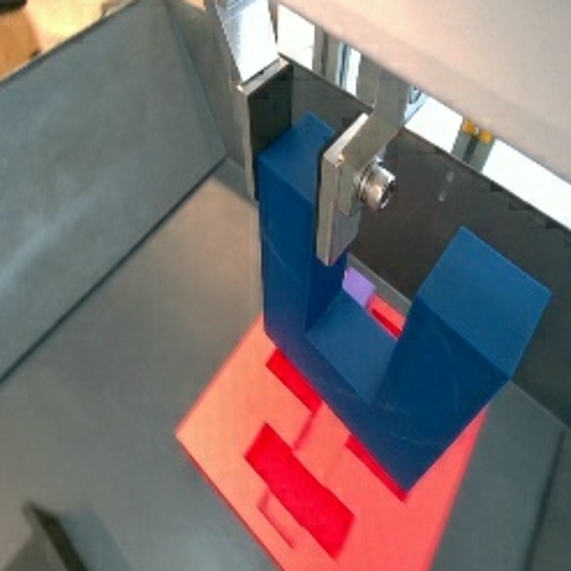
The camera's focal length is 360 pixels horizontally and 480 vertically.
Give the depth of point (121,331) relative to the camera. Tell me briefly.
In camera coordinates, point (121,331) has a depth of 45.4 cm.
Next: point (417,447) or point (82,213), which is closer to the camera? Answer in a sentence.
Between point (417,447) and point (82,213), the one that comes first in depth is point (417,447).
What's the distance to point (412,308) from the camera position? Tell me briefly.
Point (412,308) appears at a camera distance of 11.6 cm.
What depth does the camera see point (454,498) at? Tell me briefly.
Point (454,498) is at a depth of 37.9 cm.
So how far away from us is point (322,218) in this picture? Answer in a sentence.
Seen from the camera, point (322,218) lies at a depth of 12.3 cm.
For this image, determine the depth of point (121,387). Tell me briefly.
Point (121,387) lies at roughly 42.3 cm from the camera.
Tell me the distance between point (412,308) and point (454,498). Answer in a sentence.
A straight line from point (412,308) to point (454,498) would be 33.8 cm long.
